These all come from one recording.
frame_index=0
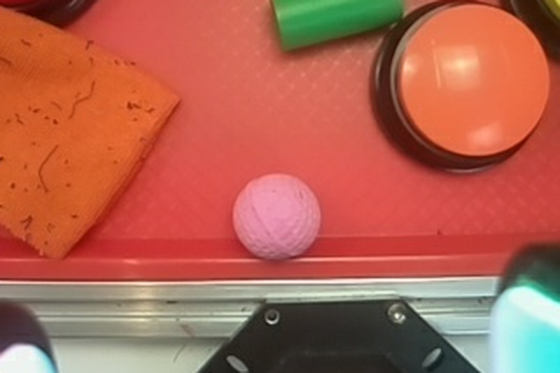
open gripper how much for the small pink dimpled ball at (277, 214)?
Approx. 40 mm.
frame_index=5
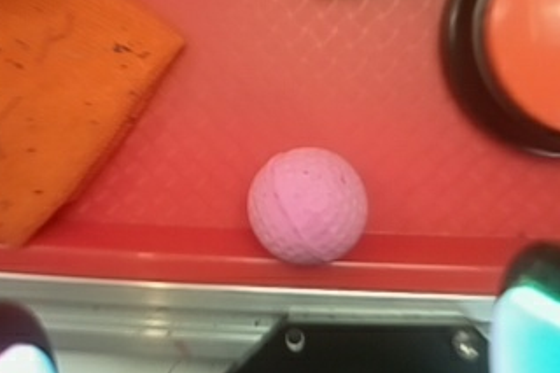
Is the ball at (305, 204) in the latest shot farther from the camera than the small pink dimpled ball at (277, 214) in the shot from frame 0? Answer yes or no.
No.
